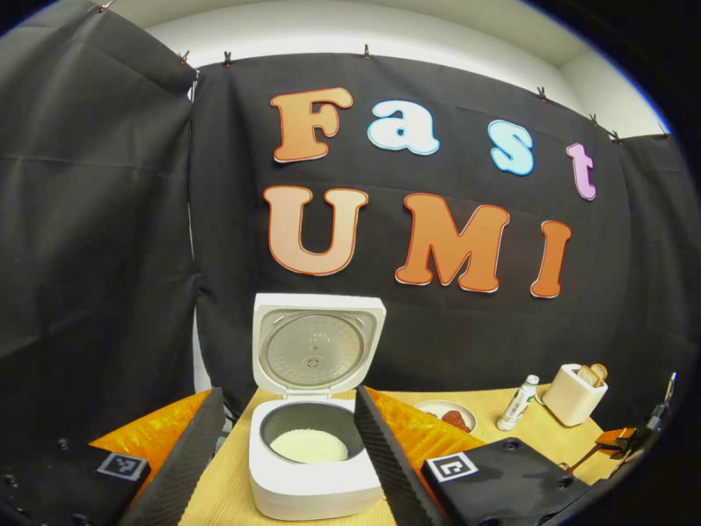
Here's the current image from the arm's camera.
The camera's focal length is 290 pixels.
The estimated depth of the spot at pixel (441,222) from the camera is 821 mm.
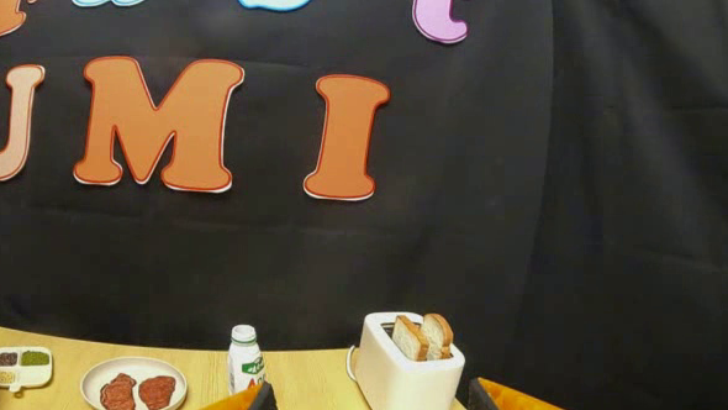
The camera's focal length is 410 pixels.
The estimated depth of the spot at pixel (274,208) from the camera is 815 mm.
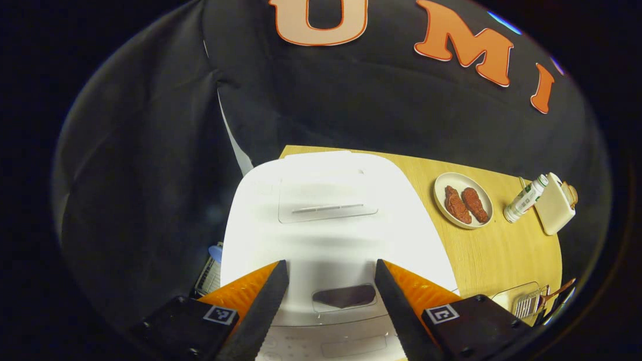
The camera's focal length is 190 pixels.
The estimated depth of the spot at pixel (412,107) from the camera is 475 mm.
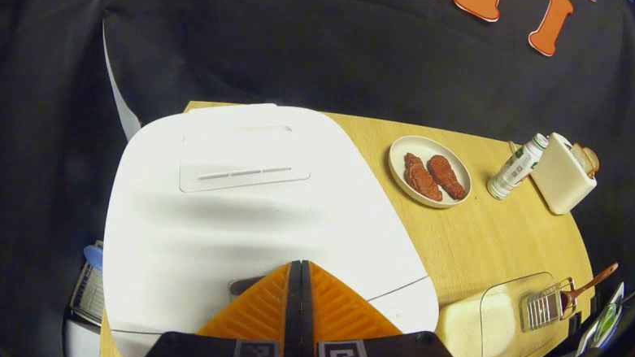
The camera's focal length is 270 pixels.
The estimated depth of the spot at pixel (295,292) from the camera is 121 mm.
